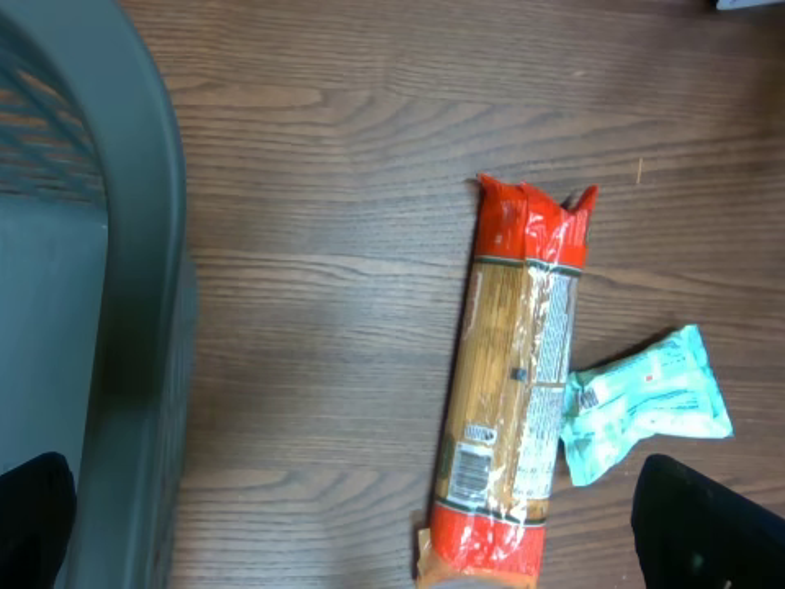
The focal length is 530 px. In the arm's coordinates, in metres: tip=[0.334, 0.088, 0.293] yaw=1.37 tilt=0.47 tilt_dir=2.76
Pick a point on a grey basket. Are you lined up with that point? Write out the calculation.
Grey basket: pixel (4, 205)
Spot straight below the gripper: (305, 342)
Error right in the picture ≈ -0.207 m
Error up in the picture ≈ 0.094 m
Picture right, in the arm's axes = (cos(yaw), sin(yaw)) = (cos(1.37), sin(1.37)) = (0.199, 0.980)
Picture up, in the arm's axes = (-sin(yaw), cos(yaw)) = (-0.980, 0.199)
Move = error right × picture right + error up × picture up = -0.207 × (0.199, 0.980) + 0.094 × (-0.980, 0.199) = (-0.133, -0.184) m
Target = tip + move = (0.334, 0.088) + (-0.133, -0.184) = (0.201, -0.096) m
Distance to move = √((-0.133)² + (-0.184)²) = 0.227 m
Lined up (within 0.02 m)? 0.227 ≥ 0.02, so no
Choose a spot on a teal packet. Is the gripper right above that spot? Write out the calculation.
Teal packet: pixel (650, 395)
Spot straight below the gripper: (305, 342)
Error right in the picture ≈ 0.252 m
Error up in the picture ≈ -0.035 m
Picture right, in the arm's axes = (cos(yaw), sin(yaw)) = (cos(1.37), sin(1.37)) = (0.199, 0.980)
Picture up, in the arm's axes = (-sin(yaw), cos(yaw)) = (-0.980, 0.199)
Move = error right × picture right + error up × picture up = 0.252 × (0.199, 0.980) + (-0.035) × (-0.980, 0.199) = (0.084, 0.240) m
Target = tip + move = (0.334, 0.088) + (0.084, 0.240) = (0.418, 0.328) m
Distance to move = √(0.084² + 0.240²) = 0.254 m
Lined up (within 0.02 m)? 0.254 ≥ 0.02, so no
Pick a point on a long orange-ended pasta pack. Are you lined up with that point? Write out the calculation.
Long orange-ended pasta pack: pixel (483, 539)
Spot straight below the gripper: (305, 342)
Error right in the picture ≈ 0.127 m
Error up in the picture ≈ -0.137 m
Picture right, in the arm's axes = (cos(yaw), sin(yaw)) = (cos(1.37), sin(1.37)) = (0.199, 0.980)
Picture up, in the arm's axes = (-sin(yaw), cos(yaw)) = (-0.980, 0.199)
Move = error right × picture right + error up × picture up = 0.127 × (0.199, 0.980) + (-0.137) × (-0.980, 0.199) = (0.160, 0.097) m
Target = tip + move = (0.334, 0.088) + (0.160, 0.097) = (0.494, 0.185) m
Distance to move = √(0.160² + 0.097²) = 0.187 m
Lined up (within 0.02 m)? 0.187 ≥ 0.02, so no
